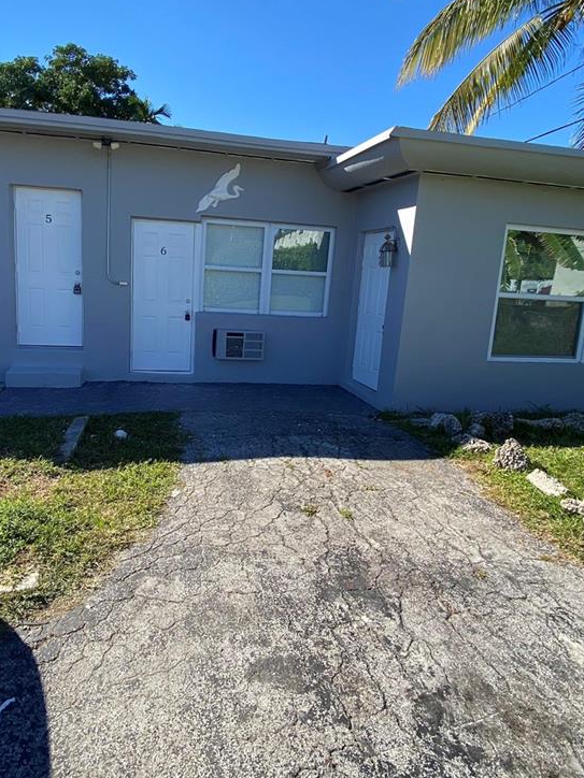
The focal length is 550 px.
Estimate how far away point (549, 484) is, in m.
4.629
